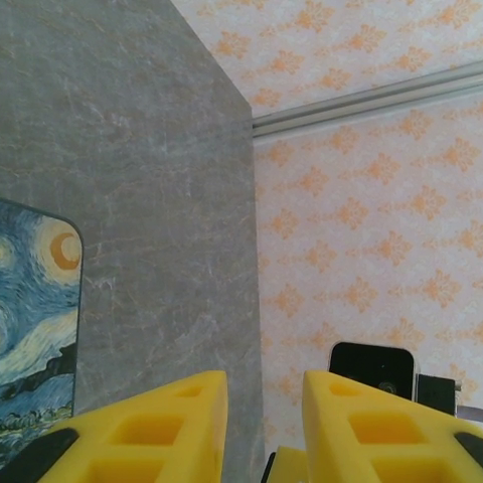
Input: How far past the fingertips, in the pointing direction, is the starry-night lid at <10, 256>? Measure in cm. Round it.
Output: 8
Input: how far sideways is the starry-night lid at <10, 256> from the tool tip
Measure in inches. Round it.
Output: left 4
